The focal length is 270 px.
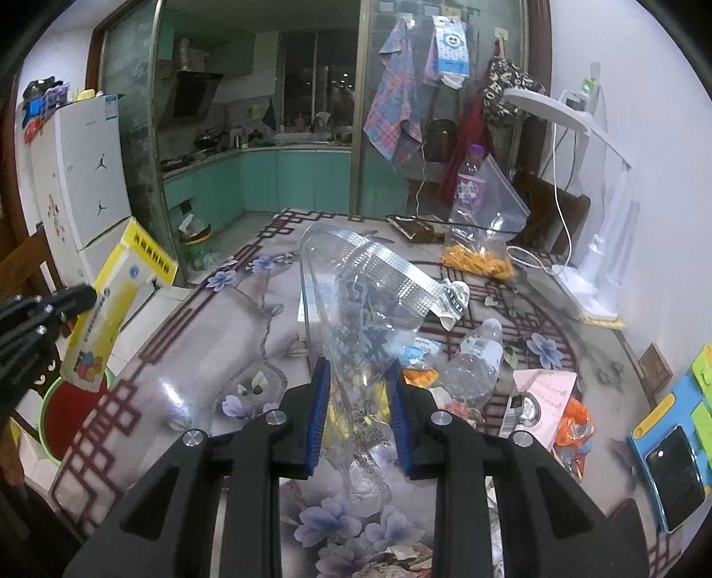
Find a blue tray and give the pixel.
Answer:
(658, 431)

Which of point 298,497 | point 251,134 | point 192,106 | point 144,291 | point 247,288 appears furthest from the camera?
point 251,134

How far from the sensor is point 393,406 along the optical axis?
0.10 meters

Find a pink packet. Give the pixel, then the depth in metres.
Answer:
[534, 400], 0.216 metres

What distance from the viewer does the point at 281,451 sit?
0.220ft

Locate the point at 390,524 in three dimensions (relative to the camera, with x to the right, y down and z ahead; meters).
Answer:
(0.031, 0.199, 0.183)

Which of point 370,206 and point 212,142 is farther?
point 212,142

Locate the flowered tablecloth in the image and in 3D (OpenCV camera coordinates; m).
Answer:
(232,320), at (-0.180, 0.030, 0.369)

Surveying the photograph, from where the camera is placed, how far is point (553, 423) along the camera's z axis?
19.4 cm

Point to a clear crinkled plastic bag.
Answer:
(356, 303)

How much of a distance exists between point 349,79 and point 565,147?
2684 mm

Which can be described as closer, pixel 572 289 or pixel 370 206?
pixel 572 289

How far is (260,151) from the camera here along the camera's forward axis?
7.785ft

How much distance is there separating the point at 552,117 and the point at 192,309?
2.195 ft

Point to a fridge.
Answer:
(85,178)

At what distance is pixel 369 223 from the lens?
694 millimetres

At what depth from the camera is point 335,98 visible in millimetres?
2461

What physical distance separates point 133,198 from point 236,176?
4.289ft

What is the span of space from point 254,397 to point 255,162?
9.182 ft

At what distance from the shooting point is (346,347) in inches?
4.74

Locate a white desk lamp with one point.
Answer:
(596,249)

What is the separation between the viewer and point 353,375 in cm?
11.9

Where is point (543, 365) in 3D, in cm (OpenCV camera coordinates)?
(28.4, 9.9, 33.9)
